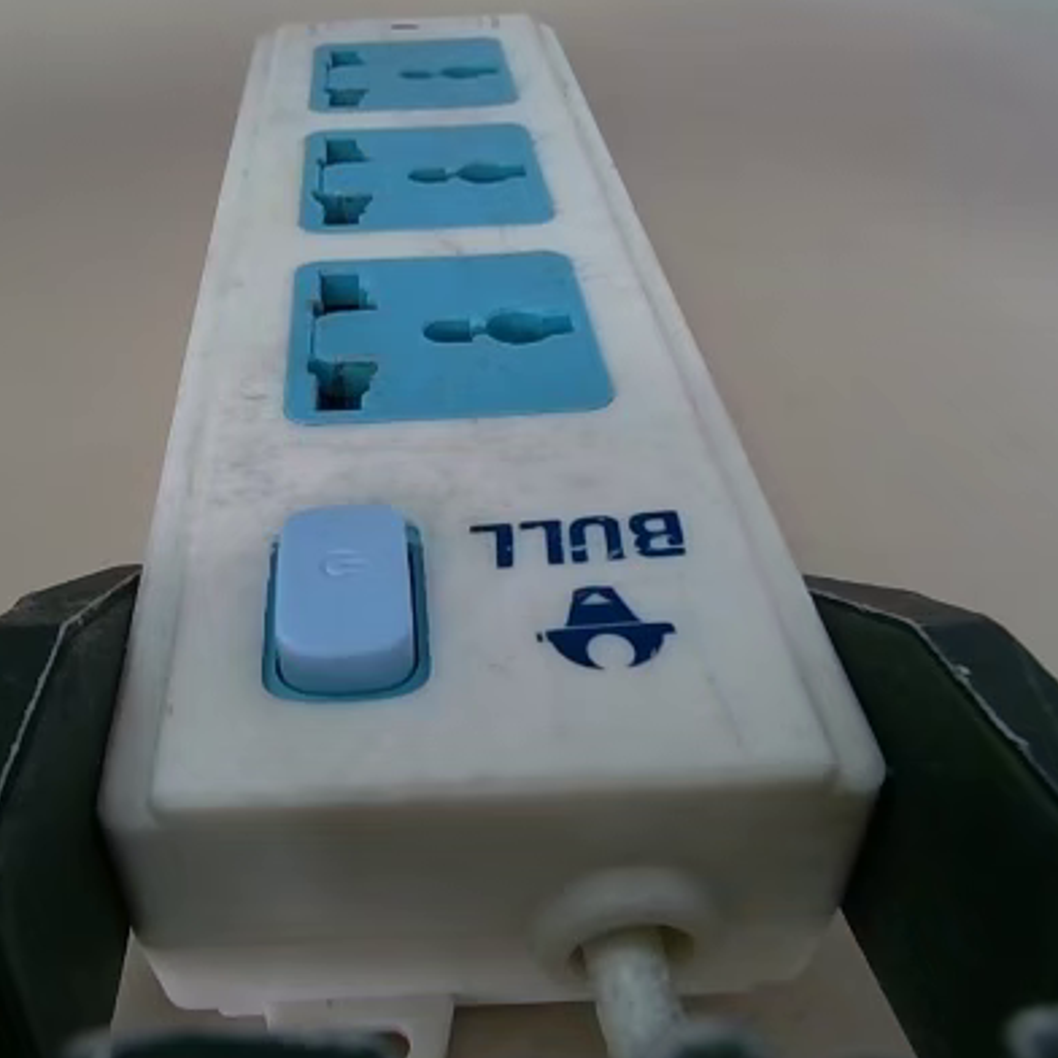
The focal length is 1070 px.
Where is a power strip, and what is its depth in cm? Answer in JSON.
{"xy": [484, 694], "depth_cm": 7.5}
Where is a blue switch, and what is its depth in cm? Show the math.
Location: (341, 627)
Edge pixels: (273, 600), (416, 600)
Apparent span = 416 - 273 = 143 px
Physical span ~ 1.1 cm
Distance = focal length * physical span / apparent span = 1070 * 1.1 / 143 = 8.2 cm
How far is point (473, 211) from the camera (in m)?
0.134
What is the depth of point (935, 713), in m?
0.070
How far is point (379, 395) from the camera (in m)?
0.105
